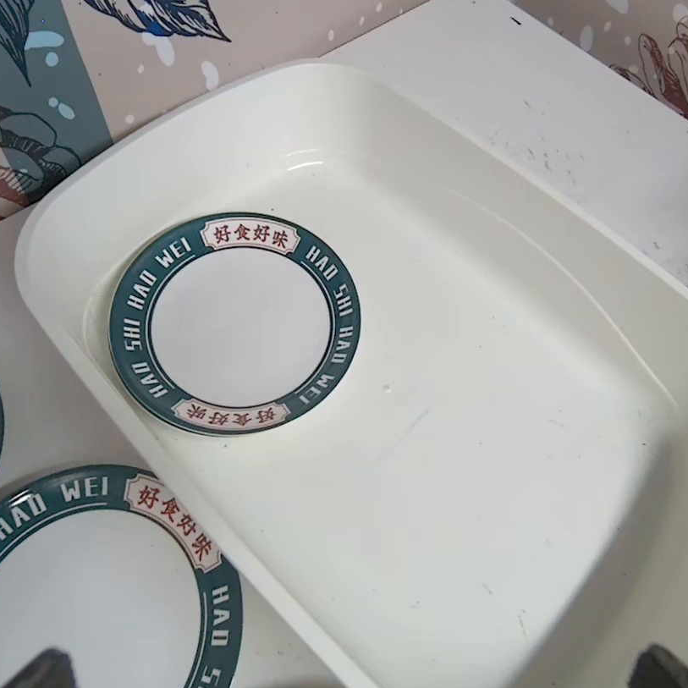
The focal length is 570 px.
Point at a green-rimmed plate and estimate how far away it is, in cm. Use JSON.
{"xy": [238, 300], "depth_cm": 43.9}
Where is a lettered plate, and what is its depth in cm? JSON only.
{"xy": [85, 568], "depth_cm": 34.4}
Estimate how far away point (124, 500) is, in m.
0.36
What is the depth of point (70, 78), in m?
0.46
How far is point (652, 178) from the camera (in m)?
0.58
